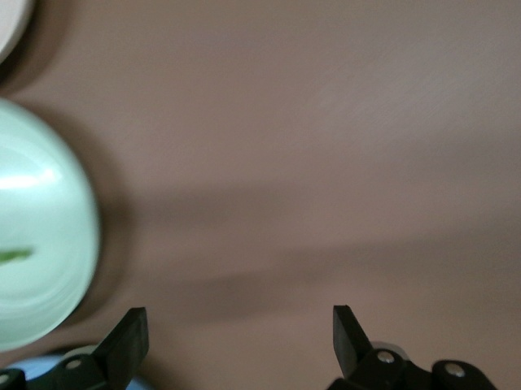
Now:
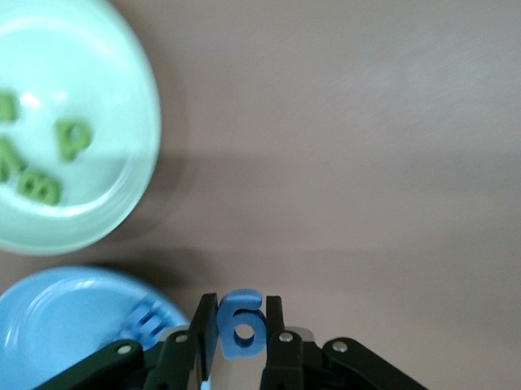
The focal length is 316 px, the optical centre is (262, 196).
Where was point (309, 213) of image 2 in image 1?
[276, 254]
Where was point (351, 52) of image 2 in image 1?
[290, 98]
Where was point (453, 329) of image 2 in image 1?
[441, 352]
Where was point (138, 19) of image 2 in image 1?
[91, 95]
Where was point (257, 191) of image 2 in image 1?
[223, 239]
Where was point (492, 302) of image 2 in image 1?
[475, 319]
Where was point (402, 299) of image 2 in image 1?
[384, 327]
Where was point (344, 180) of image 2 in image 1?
[305, 218]
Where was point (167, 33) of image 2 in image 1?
[118, 105]
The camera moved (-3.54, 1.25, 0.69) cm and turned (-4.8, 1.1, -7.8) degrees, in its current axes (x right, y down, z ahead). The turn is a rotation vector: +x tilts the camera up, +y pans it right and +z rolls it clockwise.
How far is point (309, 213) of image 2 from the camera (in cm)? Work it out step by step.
Match in image 1: (276, 254)
Lens distortion: small
With the camera's turn undone = (276, 254) rotated by (4.8, -1.1, 7.8) degrees = (264, 228)
Disparity in x = 264 - 309 = -45 px
Pixels from centre = 264 - 262 = 2 px
Depth = (focal length * move right - pixels from centre * move ahead) / disparity = (316 * (-3.54) - 2 * 0.69) / (-45) = (-1118.64 - 1.38) / (-45) = -1120.02 / (-45) = 24.9 cm
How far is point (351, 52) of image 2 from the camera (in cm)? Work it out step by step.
Match in image 1: (290, 98)
Lens distortion: small
With the camera's turn undone = (290, 98) rotated by (4.8, -1.1, 7.8) degrees = (300, 73)
Disparity in x = 300 - 351 = -51 px
Pixels from centre = 300 - 262 = 38 px
Depth = (focal length * move right - pixels from centre * move ahead) / disparity = (316 * (-3.54) - 38 * 0.69) / (-51) = (-1118.64 - 26.22) / (-51) = -1144.86 / (-51) = 22.4 cm
